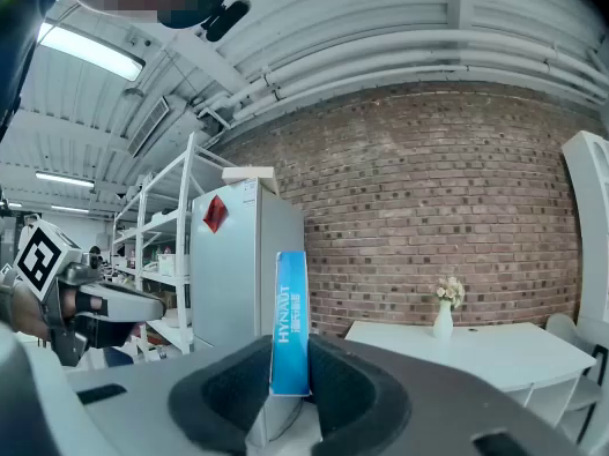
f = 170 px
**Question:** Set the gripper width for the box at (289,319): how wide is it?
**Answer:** 0.9 in

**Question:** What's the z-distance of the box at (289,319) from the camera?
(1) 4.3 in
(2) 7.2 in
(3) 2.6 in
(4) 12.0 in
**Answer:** 1

